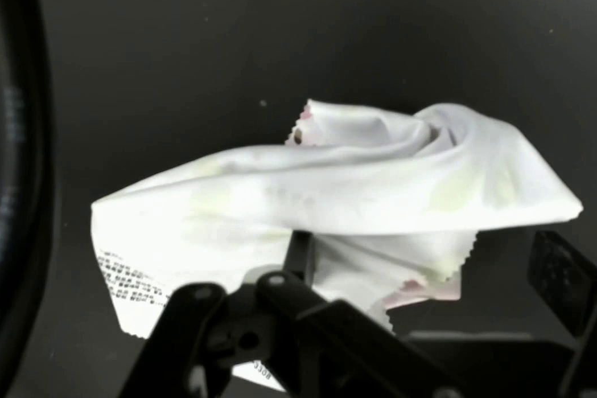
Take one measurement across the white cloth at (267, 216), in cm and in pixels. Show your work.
True span ~ 19.1 cm
Endpoints: (91, 224), (580, 204)
Span in pixels = sqrt((580 - 91)**2 + (224 - 204)**2) = 489 px
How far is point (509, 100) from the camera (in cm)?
16.2
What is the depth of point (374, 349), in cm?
8.3
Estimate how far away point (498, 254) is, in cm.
18.5
